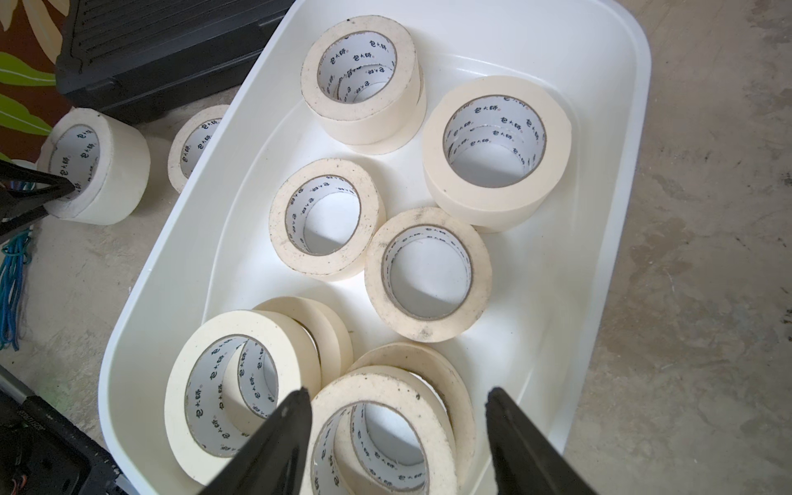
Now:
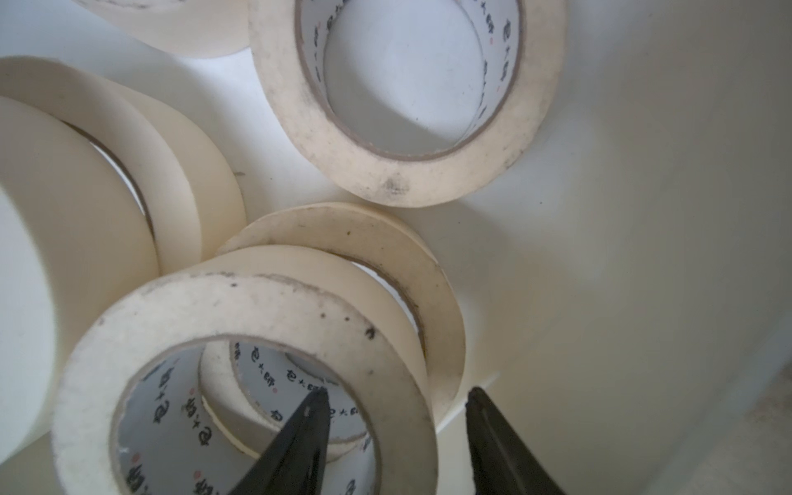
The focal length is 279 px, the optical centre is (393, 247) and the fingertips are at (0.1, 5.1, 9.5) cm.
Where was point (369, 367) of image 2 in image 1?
[419, 413]
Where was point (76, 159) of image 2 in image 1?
[298, 333]
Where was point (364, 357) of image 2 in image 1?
[416, 408]
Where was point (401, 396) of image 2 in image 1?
[434, 428]
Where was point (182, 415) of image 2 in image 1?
[328, 462]
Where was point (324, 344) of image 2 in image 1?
[399, 402]
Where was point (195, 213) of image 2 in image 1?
[339, 353]
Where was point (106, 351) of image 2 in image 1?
[316, 410]
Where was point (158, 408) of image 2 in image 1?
[323, 451]
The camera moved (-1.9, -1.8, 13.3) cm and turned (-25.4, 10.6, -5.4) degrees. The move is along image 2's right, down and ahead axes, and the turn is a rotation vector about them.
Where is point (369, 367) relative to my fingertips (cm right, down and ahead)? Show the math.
In image 1: (419, 413)
Lens distortion: small, but non-square pixels can throw off triangulation
Estimated depth ≈ 7.8 cm
Right of the camera ≈ -0.7 cm
Down from the camera ≈ 3.1 cm
From the fingertips = (right, down, depth) − fingertips = (-0.7, 3.1, 7.8) − (0.1, 5.1, 9.5) = (-0.8, -2.0, -1.7) cm
Between the fingers? no
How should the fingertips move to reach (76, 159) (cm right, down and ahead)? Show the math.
In image 1: (298, 333)
Lens distortion: small
Without the rotation = (298, 333) rotated by (25.4, -10.6, 5.4) degrees = (237, 196)
Disparity in x = 237 − 76 = 161 px
Pixels from centre = 237 − 393 = -156 px
Depth = (focal length × move right − pixels from centre × move ahead) ÷ disparity = (279 × (-1.9) − (-156) × 13.3) ÷ 161 = (-530.1 − (-2074.8)) ÷ 161 = 1544.7 ÷ 161 = 9.6 cm
Right of the camera ≈ -11.0 cm
Down from the camera ≈ -2.8 cm
From the fingertips = (right, down, depth) − fingertips = (-11.0, -2.8, 9.6) − (0.1, 5.1, 9.5) = (-11.1, -7.9, 0.1) cm
Between the fingers? no
